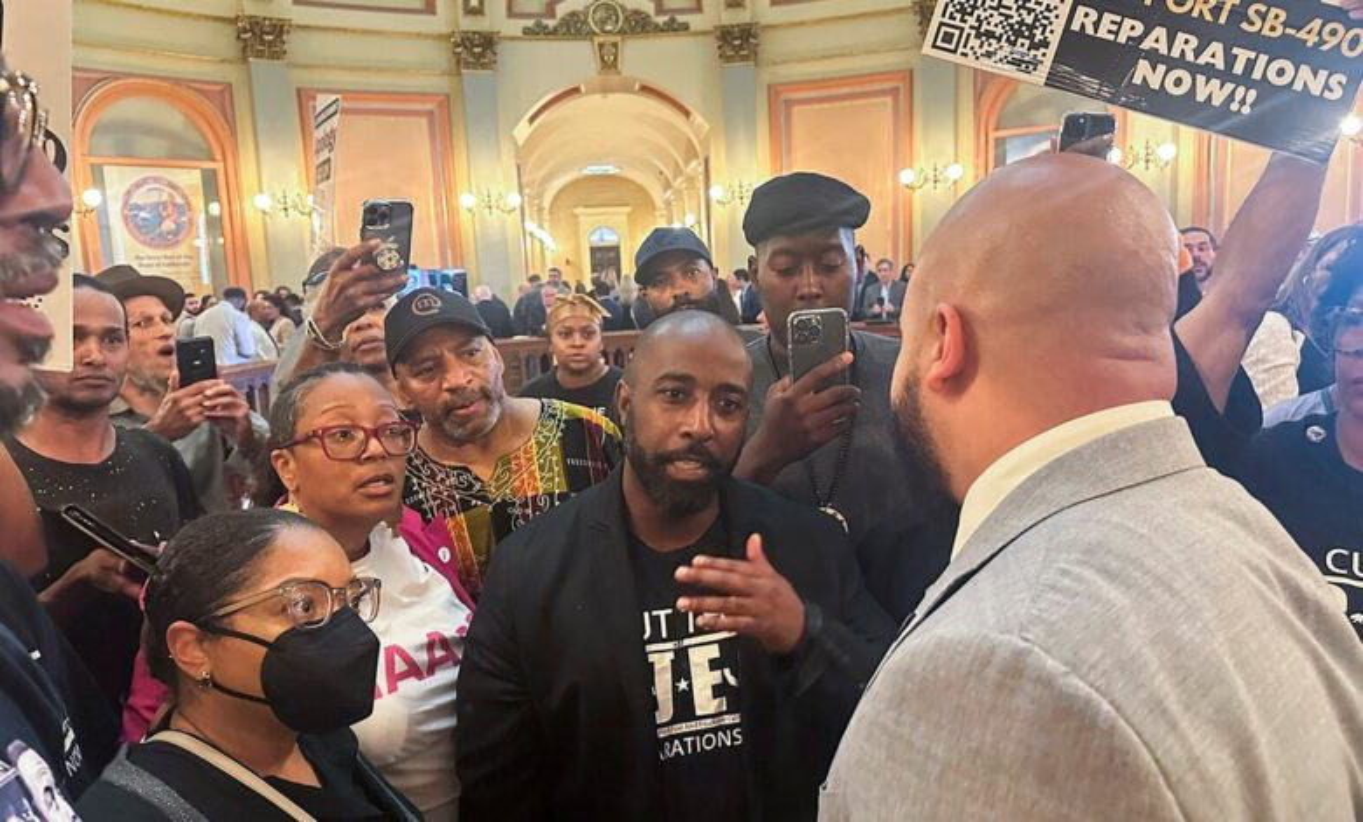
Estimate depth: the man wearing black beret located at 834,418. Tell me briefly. Around 1.92 metres.
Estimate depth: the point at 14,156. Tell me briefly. Around 1.13 metres.
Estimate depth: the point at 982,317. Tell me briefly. Around 1.15 metres.
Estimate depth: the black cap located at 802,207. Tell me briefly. Around 2.19 metres.
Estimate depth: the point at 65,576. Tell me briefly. Around 1.90 metres.
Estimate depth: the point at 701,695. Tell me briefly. Around 1.72 metres.
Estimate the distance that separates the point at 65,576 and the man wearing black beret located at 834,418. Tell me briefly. Somewhere around 1.30 metres.
